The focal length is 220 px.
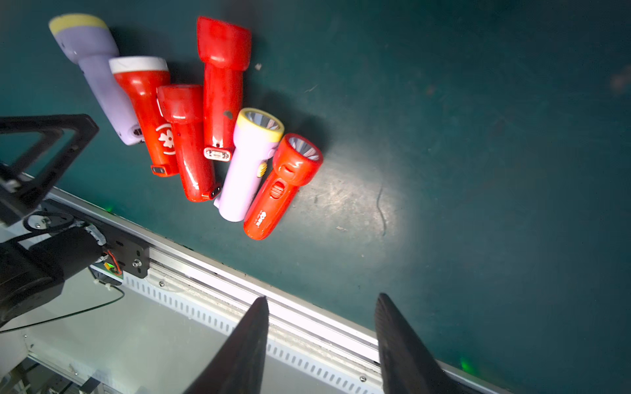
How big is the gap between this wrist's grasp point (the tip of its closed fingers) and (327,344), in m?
0.30

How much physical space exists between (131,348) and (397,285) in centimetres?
57.4

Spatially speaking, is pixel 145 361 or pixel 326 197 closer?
pixel 326 197

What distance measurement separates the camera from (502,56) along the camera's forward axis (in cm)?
18.1

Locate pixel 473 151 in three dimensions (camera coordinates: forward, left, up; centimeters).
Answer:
(20.9, -15.2, 3.4)

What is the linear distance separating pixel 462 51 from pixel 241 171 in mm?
224

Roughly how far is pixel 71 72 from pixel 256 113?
262 millimetres

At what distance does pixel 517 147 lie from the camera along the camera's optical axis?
0.657ft

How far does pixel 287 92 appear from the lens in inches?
8.99

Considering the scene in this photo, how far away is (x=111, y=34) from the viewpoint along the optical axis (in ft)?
0.78

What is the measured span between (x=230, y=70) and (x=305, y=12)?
0.277 feet

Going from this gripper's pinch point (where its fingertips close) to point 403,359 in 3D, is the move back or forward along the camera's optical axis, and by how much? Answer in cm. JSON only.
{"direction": "back", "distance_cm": 2.9}

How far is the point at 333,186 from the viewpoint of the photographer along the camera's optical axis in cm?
25.2

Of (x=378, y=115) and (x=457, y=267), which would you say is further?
(x=457, y=267)

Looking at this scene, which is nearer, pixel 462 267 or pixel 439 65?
pixel 439 65

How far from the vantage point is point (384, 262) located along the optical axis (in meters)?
0.27

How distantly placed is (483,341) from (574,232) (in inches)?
6.21

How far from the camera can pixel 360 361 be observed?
335 millimetres

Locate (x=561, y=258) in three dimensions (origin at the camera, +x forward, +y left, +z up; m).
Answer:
(0.223, -0.251, -0.065)

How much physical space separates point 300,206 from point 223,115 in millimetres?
125

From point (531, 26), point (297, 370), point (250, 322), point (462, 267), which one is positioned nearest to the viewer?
point (250, 322)

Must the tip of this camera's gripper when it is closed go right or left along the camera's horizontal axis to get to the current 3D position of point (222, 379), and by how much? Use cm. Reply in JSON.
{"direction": "left", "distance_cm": 2.9}

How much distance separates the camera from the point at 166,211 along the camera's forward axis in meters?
0.32

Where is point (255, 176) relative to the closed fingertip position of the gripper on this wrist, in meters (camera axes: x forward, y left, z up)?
(0.139, 0.066, 0.065)

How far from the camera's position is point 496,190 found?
0.22 meters

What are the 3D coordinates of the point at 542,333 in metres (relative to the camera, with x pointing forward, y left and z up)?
(0.255, -0.264, -0.155)

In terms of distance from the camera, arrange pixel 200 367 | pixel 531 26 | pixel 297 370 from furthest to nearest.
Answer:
pixel 200 367 → pixel 297 370 → pixel 531 26
